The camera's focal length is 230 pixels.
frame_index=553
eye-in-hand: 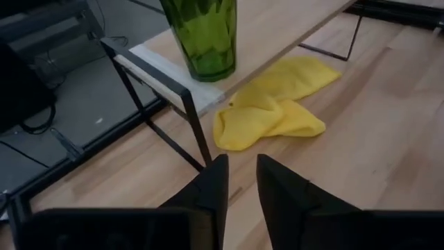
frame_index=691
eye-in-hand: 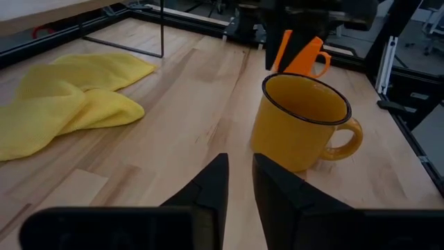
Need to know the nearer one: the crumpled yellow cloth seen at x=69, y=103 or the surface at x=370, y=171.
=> crumpled yellow cloth seen at x=69, y=103
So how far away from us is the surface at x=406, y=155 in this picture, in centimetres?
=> 38.1
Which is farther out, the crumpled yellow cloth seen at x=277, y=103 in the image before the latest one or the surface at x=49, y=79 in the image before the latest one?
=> surface at x=49, y=79 in the image before the latest one
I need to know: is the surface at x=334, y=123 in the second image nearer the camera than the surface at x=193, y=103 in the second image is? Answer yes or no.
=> Yes
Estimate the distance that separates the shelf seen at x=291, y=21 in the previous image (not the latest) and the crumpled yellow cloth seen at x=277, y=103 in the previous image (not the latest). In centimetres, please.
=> 12.6
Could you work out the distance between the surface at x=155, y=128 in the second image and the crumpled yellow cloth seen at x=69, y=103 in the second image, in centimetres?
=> 11.2
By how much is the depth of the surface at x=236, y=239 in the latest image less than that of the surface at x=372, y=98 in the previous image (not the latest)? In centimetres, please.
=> 18.3
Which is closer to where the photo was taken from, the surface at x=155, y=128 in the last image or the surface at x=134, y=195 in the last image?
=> surface at x=134, y=195 in the last image
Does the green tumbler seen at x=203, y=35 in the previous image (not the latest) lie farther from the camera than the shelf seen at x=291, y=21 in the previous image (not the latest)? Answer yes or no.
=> No
